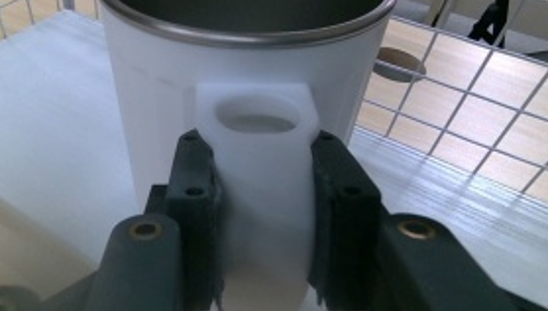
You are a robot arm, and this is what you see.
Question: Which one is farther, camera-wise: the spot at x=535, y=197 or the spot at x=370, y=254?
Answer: the spot at x=535, y=197

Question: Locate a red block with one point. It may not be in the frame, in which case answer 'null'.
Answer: null

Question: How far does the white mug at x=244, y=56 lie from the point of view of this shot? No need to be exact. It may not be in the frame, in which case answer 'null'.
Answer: about 9 cm

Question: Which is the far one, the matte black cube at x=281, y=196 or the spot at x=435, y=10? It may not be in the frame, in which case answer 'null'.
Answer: null

